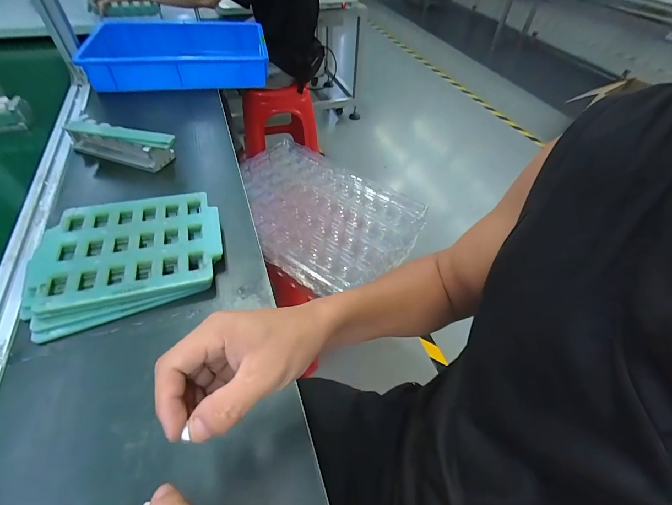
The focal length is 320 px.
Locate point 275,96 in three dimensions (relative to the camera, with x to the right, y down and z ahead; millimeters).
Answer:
(-267, -691, 1414)

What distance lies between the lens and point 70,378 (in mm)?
339

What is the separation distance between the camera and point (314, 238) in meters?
0.756

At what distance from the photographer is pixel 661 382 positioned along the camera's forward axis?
14.8 cm

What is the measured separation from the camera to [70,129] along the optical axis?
57.7 centimetres

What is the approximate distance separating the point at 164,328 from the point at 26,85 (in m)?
1.479

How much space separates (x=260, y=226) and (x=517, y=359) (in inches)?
25.30

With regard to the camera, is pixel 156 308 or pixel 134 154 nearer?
pixel 156 308

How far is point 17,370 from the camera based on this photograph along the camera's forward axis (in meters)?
0.348

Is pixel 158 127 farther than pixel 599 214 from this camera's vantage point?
Yes

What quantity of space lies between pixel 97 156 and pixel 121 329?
0.405 metres

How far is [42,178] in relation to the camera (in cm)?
54.8

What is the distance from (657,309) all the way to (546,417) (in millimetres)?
94

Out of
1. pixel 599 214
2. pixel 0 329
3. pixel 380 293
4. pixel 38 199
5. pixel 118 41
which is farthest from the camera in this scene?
pixel 118 41

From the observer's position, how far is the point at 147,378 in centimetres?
35.2

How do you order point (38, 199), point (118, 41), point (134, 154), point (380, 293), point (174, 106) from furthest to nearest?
1. point (118, 41)
2. point (174, 106)
3. point (134, 154)
4. point (38, 199)
5. point (380, 293)

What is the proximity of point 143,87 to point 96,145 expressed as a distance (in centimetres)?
27.7

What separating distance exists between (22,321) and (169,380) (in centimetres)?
32.6

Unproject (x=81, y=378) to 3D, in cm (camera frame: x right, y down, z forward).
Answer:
(-27.1, 13.4, 34.0)

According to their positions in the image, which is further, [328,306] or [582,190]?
[328,306]

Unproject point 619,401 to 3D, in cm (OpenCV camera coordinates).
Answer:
(14.5, 7.6, 16.3)

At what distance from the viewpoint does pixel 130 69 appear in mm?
760

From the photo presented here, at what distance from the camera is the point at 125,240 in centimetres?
45.3
